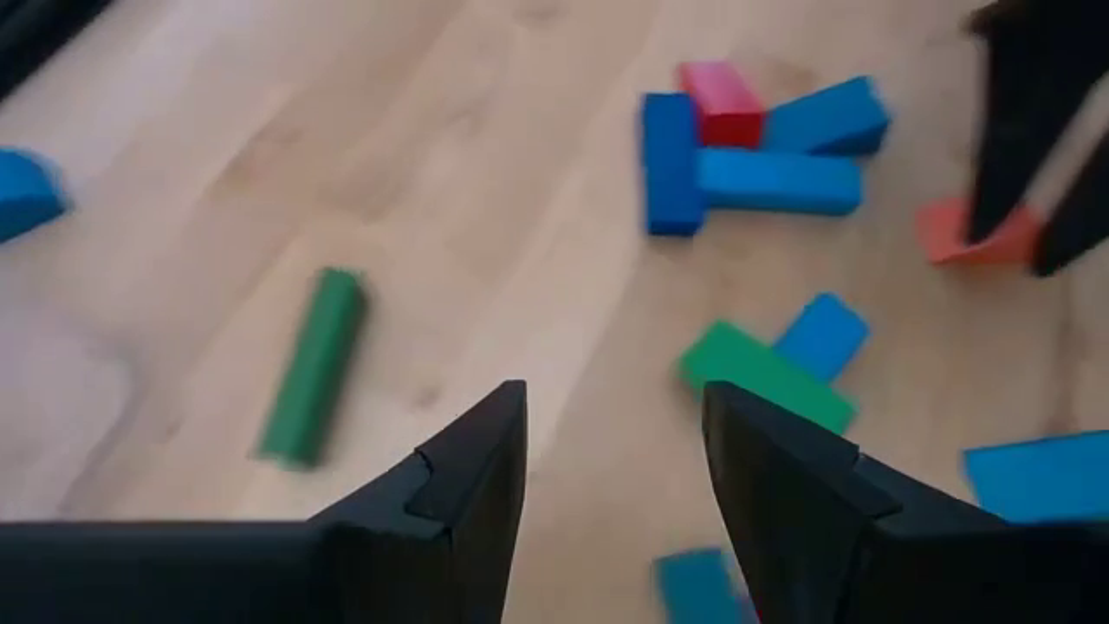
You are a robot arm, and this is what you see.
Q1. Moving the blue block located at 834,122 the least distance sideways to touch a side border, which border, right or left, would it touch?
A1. right

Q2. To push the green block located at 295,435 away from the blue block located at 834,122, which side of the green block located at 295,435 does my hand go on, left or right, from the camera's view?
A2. right

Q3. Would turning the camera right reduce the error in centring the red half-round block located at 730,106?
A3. yes

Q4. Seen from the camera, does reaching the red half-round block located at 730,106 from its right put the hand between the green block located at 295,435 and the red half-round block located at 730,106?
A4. no

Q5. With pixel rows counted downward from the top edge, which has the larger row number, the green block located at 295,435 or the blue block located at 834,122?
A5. the green block

